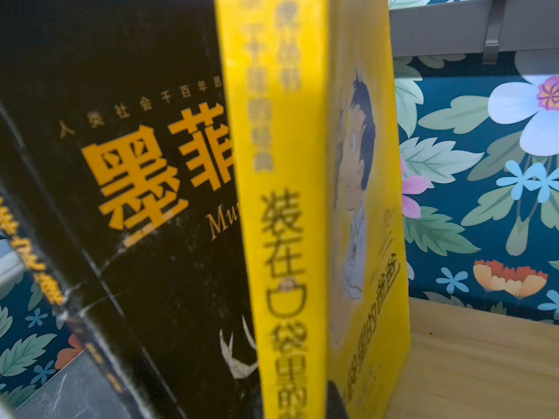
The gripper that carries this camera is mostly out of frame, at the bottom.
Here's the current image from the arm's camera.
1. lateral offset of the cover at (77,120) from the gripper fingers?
left by 5.2 centimeters
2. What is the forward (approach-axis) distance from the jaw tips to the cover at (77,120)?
~2.0 centimeters
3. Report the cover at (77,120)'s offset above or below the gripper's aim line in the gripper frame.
up by 7.1 centimeters
